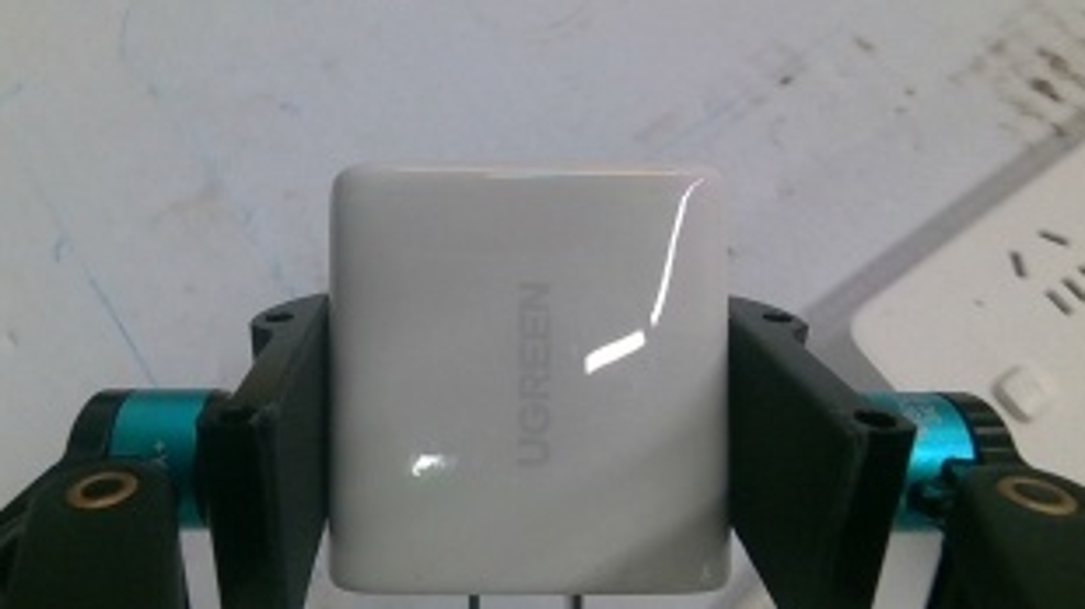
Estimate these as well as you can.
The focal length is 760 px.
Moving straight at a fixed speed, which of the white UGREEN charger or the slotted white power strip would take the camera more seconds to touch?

the slotted white power strip

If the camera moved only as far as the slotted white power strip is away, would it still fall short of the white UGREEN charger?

no

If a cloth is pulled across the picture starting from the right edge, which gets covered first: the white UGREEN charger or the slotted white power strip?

the slotted white power strip

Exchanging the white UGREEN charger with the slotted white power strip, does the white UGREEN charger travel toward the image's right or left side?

right

